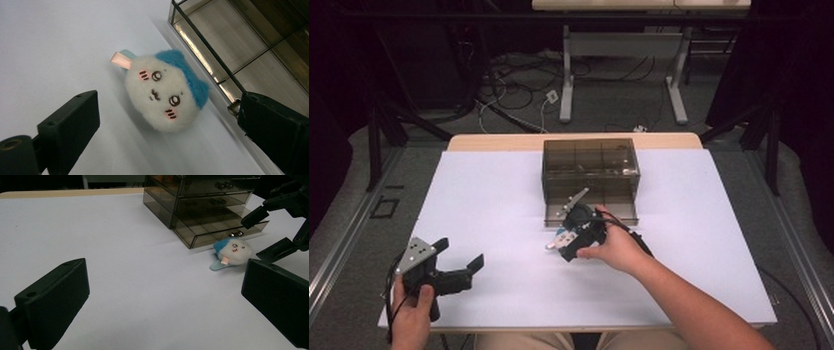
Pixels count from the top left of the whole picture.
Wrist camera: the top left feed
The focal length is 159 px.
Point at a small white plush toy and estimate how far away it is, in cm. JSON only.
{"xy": [165, 93], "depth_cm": 10.8}
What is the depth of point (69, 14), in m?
0.157
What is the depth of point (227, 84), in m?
0.147
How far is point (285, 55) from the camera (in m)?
0.153
